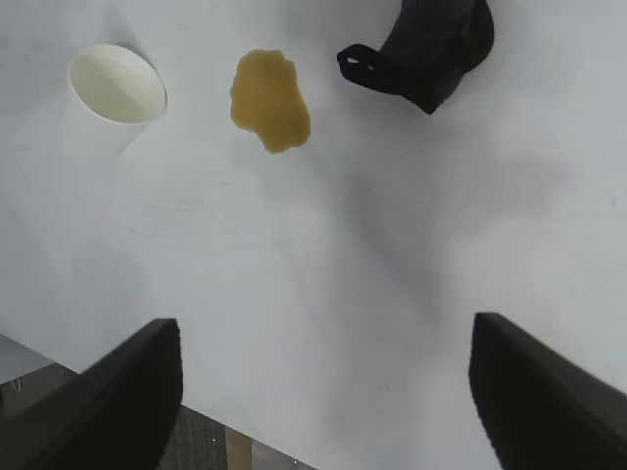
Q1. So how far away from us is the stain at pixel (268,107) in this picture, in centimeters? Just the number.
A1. 33.9

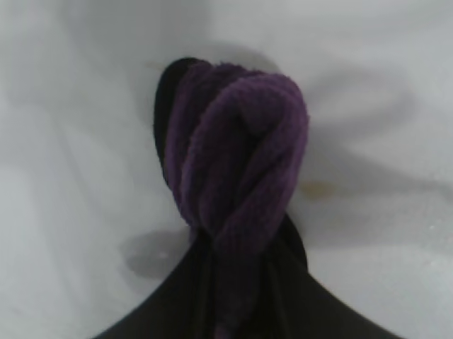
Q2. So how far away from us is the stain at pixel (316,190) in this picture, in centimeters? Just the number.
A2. 12.7

